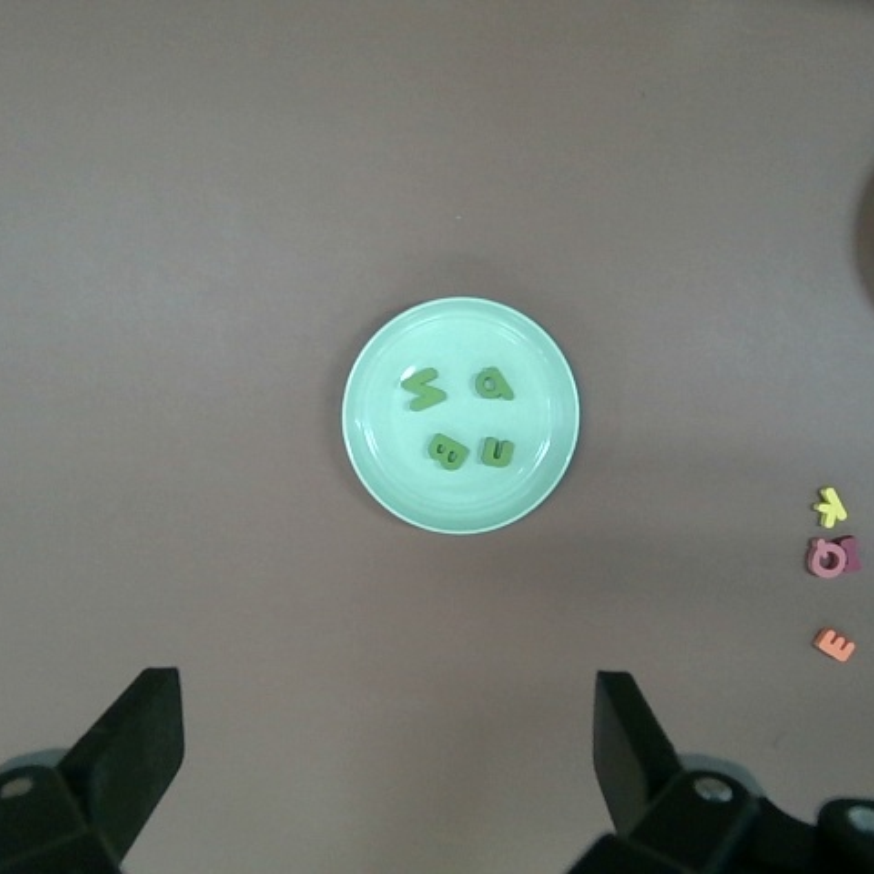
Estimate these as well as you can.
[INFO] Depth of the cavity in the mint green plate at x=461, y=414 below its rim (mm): 20
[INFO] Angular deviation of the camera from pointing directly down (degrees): 7
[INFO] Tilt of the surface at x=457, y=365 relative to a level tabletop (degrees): 1
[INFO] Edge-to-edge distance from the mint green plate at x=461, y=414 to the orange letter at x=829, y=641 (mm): 296
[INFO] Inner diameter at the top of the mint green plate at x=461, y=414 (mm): 188
